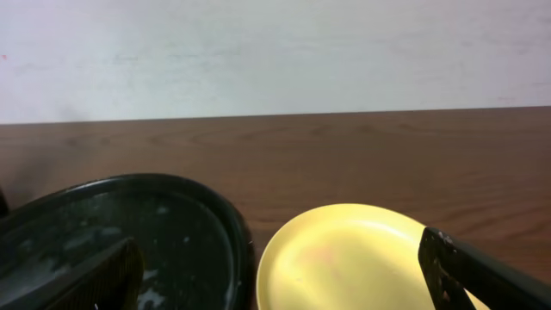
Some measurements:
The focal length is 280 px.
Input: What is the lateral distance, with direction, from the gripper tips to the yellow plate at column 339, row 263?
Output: 6.5 cm to the right.
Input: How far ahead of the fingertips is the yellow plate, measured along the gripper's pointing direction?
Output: 13.3 cm.
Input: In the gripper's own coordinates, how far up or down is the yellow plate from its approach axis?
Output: 14.1 cm down.
